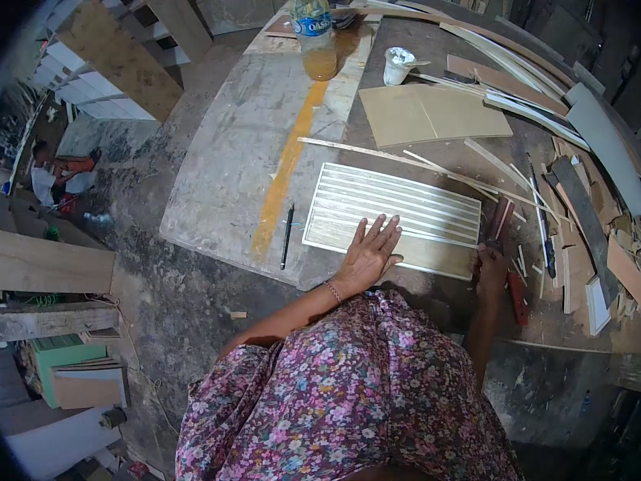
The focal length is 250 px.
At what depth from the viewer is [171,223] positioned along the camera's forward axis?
58.4 centimetres

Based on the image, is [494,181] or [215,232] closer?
[494,181]

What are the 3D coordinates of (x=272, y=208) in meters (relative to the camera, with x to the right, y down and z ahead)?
(-0.108, -0.073, 0.544)

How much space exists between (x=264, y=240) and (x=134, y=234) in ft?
5.906

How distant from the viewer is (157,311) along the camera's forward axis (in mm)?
1524

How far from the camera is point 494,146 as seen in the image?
448mm

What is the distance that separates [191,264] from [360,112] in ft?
4.740

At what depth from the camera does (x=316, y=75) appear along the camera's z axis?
1.889ft

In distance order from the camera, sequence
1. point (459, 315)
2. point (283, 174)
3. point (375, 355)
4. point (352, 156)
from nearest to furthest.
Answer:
point (375, 355) → point (459, 315) → point (352, 156) → point (283, 174)

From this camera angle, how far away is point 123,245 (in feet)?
5.462

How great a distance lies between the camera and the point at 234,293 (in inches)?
55.79

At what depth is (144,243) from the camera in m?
1.603

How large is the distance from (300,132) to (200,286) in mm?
1298

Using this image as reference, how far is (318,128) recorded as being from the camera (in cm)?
56.1

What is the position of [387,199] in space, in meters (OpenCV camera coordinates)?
(0.129, -0.080, 0.458)

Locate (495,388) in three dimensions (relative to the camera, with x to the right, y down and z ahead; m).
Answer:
(1.118, 0.943, 1.068)

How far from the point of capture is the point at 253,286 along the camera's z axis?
1.410m

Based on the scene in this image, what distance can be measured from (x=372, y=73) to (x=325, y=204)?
1.239 feet

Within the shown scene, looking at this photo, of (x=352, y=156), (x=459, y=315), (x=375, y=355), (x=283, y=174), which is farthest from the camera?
(x=283, y=174)

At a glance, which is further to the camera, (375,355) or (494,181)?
(494,181)

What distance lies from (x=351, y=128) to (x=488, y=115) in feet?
1.183

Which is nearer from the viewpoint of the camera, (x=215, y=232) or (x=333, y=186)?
(x=333, y=186)

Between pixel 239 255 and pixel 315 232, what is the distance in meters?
0.198
